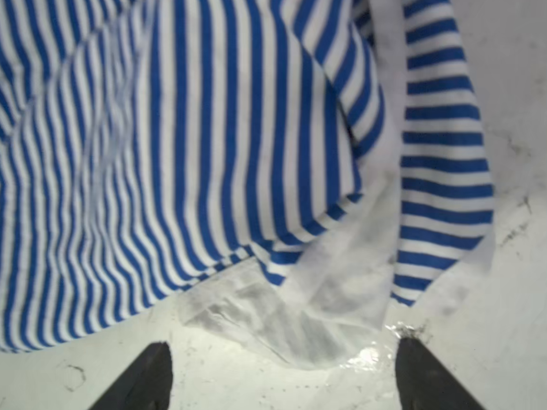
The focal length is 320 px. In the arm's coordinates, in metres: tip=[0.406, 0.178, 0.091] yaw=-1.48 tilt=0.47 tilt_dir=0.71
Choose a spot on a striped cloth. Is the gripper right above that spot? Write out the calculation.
Striped cloth: pixel (25, 57)
Spot straight below the gripper: (316, 268)
Gap right in the image ≈ -0.136 m
Gap up in the image ≈ 0.097 m
Image right, in the arm's axes = (cos(yaw), sin(yaw)) = (cos(-1.48), sin(-1.48)) = (0.091, -0.996)
Image up, in the arm's axes = (-sin(yaw), cos(yaw)) = (0.996, 0.091)
Move = gap right * image right + gap up * image up = -0.136 * (0.091, -0.996) + 0.097 * (0.996, 0.091) = (0.084, 0.144) m
Target = tip + move = (0.406, 0.178) + (0.084, 0.144) = (0.490, 0.322) m
Distance to move = sqrt(0.084^2 + 0.144^2) = 0.167 m
Lined up (within 0.02 m)? 0.167 >= 0.02, so no
